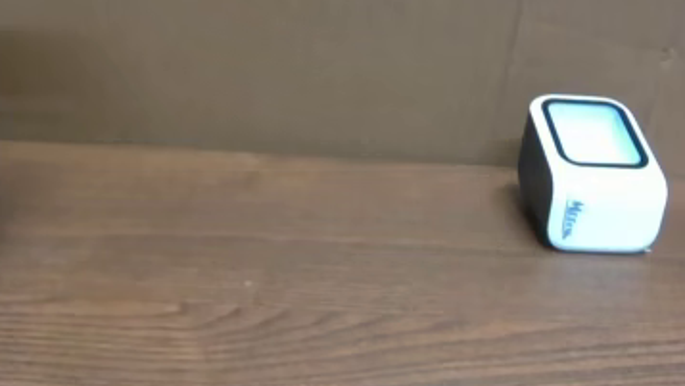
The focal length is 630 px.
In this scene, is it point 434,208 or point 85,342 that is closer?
point 85,342

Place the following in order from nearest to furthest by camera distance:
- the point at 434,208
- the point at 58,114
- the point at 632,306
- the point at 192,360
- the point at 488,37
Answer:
the point at 192,360, the point at 632,306, the point at 434,208, the point at 488,37, the point at 58,114

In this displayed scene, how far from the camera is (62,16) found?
1.941ft

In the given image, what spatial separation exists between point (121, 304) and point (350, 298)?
0.15 meters

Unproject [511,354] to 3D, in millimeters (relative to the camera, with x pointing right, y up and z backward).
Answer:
(103, -99, -377)

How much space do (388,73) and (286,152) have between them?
12.6 centimetres

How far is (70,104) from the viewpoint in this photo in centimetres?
62.7

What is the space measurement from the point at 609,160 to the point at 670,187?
0.581 feet

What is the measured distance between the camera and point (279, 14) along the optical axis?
58.9cm

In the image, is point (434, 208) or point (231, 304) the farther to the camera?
point (434, 208)

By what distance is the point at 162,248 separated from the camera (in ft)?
1.49

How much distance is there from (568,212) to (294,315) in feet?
0.75

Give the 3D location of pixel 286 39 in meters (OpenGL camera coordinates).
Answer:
(-0.053, 0.143, -0.598)

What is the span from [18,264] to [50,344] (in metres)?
0.10

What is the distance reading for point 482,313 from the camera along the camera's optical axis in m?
0.41

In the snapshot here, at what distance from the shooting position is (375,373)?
0.35 meters

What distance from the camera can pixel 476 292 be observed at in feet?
1.42

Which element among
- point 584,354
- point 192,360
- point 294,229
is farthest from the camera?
point 294,229

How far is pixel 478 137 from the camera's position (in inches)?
25.01

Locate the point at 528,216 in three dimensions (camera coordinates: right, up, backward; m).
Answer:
(0.161, -0.021, -0.544)

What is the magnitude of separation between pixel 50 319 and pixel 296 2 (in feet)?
1.17

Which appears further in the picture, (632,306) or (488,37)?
(488,37)

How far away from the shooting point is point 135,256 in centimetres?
44.1
